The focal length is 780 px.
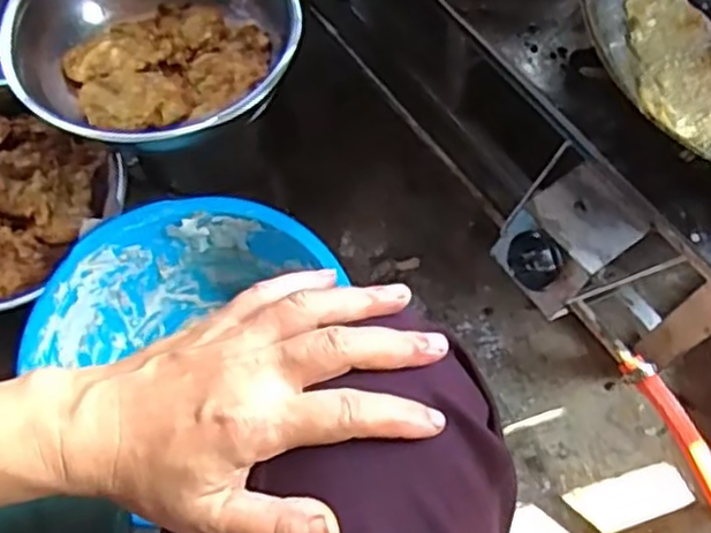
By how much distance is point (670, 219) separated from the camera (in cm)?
60.7

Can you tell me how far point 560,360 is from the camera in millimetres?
770

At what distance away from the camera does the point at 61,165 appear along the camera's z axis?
83.1cm

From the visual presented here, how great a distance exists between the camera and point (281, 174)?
874 mm

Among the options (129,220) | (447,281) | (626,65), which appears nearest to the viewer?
(626,65)

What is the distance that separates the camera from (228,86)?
28.98 inches

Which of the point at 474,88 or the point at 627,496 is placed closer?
the point at 627,496

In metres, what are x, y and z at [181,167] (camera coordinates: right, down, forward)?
(-0.195, -0.111, 0.880)

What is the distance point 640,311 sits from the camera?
732mm

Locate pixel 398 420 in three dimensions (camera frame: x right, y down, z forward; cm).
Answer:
(1.8, 6.3, 32.1)

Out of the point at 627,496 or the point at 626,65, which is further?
the point at 627,496

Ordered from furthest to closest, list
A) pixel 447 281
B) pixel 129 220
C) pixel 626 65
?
1. pixel 447 281
2. pixel 129 220
3. pixel 626 65

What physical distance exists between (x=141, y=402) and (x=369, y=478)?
9.9 centimetres

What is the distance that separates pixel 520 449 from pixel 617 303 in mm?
167

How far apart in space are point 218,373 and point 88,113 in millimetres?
505

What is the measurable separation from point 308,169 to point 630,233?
384mm

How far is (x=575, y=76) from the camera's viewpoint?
665 mm

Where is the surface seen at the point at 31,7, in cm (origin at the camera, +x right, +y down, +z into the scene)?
(-30.6, -24.5, 74.1)

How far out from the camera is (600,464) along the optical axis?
2.415 ft

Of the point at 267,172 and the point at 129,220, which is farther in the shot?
the point at 267,172

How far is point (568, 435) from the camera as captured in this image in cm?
74.6

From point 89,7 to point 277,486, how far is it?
0.597 m

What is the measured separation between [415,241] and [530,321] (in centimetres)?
14.7
